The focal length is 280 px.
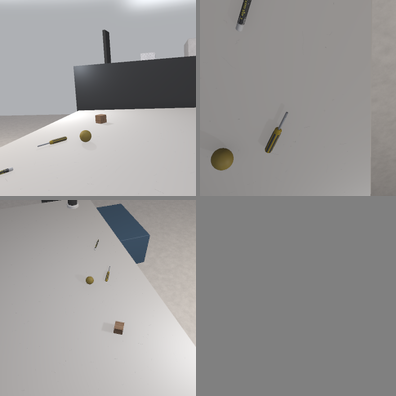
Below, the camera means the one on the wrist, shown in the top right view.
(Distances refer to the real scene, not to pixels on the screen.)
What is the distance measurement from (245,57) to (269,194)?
1.317 feet

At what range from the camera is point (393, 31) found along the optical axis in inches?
48.33

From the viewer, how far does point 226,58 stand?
1.325 feet

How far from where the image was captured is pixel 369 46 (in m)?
0.41

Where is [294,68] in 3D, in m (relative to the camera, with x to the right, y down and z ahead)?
(-0.005, -0.044, 0.426)

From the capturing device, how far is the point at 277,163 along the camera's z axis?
0.60m

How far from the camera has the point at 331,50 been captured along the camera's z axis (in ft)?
1.33

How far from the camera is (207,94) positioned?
0.45 meters

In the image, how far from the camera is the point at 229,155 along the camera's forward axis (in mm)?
527

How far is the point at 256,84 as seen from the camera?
1.450ft

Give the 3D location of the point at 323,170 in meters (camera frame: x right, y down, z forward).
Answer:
(0.058, 0.160, 0.634)

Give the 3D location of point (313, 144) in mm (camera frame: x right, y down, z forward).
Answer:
(31, 92, 564)

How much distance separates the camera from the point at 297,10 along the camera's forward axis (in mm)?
359
